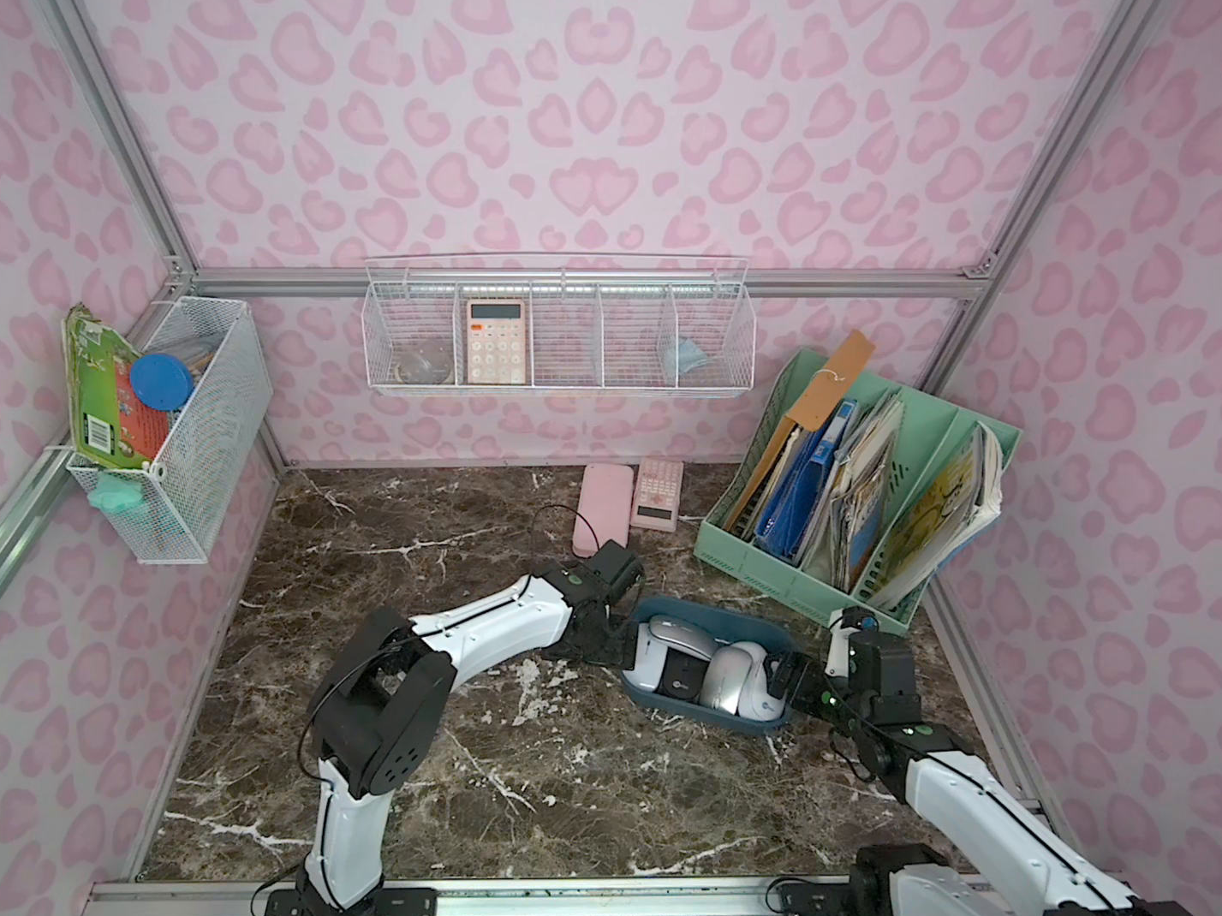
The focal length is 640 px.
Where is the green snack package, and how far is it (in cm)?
(110, 425), 70.7 cm
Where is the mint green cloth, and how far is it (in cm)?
(116, 494), 64.3 cm
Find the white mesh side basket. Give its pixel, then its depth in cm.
(179, 519), 75.3 cm
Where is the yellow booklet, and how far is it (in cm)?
(972, 494), 82.3 cm
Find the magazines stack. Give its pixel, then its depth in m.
(861, 469), 0.897 m
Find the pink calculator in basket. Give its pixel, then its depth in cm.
(495, 329), 95.6 cm
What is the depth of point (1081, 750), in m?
0.84
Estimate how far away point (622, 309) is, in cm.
102.8
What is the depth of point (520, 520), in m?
1.15
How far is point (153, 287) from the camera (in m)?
0.90
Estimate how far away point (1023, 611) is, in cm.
94.3
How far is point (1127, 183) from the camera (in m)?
0.77
